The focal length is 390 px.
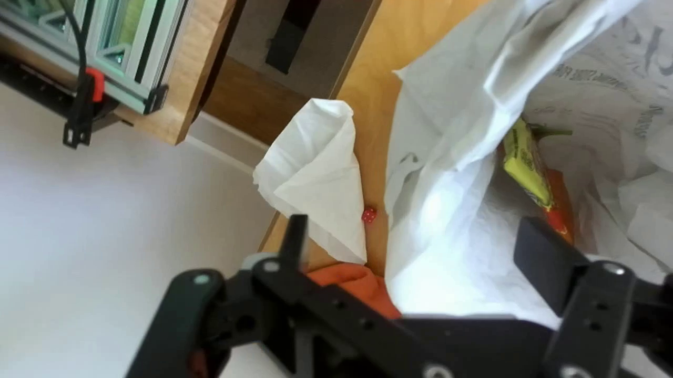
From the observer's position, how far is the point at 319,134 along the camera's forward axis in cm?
47.4

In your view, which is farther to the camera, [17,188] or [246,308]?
[17,188]

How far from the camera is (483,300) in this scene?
0.869 feet

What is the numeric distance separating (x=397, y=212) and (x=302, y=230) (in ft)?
0.227

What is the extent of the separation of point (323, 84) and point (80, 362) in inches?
35.68

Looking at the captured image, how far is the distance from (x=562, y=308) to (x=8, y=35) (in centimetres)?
63.1

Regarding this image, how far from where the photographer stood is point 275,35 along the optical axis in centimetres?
105.6

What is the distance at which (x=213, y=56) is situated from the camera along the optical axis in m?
0.511

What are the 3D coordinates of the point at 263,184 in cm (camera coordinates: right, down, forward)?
(-10.1, -0.9, 51.2)

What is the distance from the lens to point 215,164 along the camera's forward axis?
3.640 ft

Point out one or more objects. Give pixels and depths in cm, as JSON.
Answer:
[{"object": "small red die", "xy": [369, 214], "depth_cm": 50.9}]

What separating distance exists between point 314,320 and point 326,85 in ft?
3.779

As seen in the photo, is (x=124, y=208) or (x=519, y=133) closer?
(x=519, y=133)

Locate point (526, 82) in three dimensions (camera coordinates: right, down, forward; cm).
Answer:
(7.3, -4.2, 15.2)

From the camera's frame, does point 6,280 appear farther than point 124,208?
No

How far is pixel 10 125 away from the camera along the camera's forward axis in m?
0.826

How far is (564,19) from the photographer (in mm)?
152

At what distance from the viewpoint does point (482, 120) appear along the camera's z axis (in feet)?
0.518
